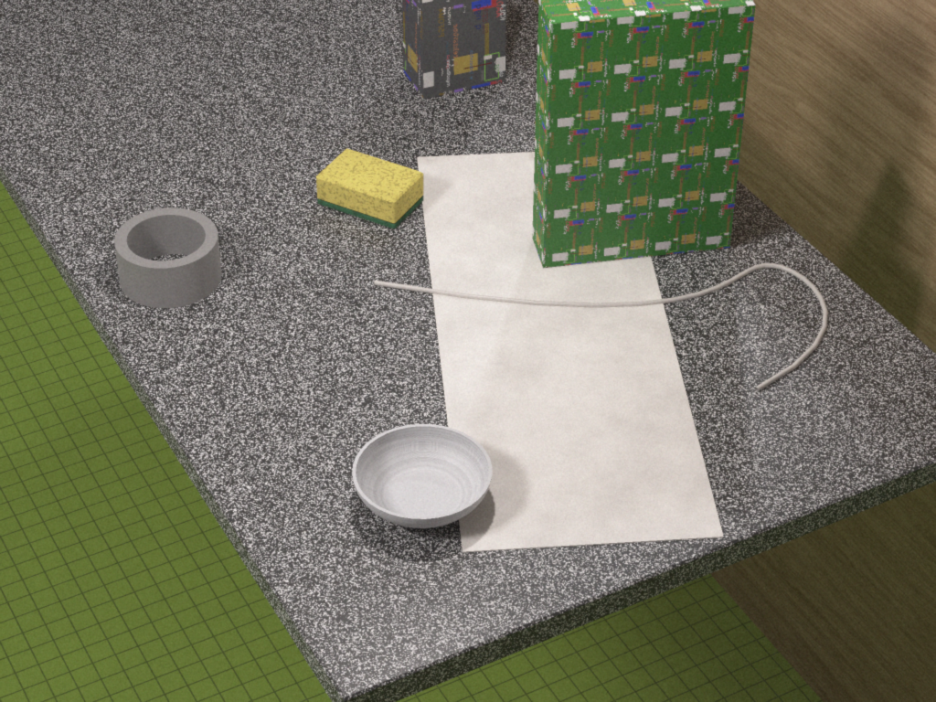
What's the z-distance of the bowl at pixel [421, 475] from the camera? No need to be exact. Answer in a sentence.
The bowl at pixel [421, 475] appears at a camera distance of 6 ft.
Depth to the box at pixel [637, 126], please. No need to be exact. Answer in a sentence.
The box at pixel [637, 126] is at a depth of 6 ft.
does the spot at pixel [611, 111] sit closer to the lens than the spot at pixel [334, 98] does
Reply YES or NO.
YES.
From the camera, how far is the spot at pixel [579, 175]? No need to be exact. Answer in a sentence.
In this image, the depth of the spot at pixel [579, 175] is roughly 6 ft.
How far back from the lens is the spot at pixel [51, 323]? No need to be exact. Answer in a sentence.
The spot at pixel [51, 323] is at a depth of 11 ft.
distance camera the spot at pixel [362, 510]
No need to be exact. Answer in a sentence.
From where the picture was taken, the spot at pixel [362, 510] is about 6 ft away.
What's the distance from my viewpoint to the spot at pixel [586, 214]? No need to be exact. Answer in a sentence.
The camera's distance to the spot at pixel [586, 214] comes out to 6 ft.
